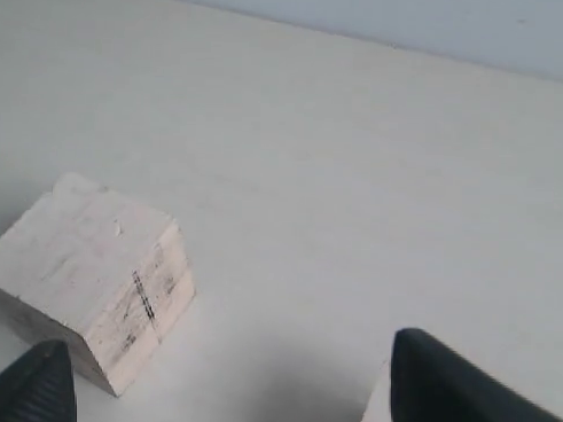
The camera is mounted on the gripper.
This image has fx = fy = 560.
the largest cube at (90,272) side-to-side offset relative to the gripper	6.6cm to the left
fingers to the largest cube at (90,272) forward along the gripper's pointing direction	15.7cm
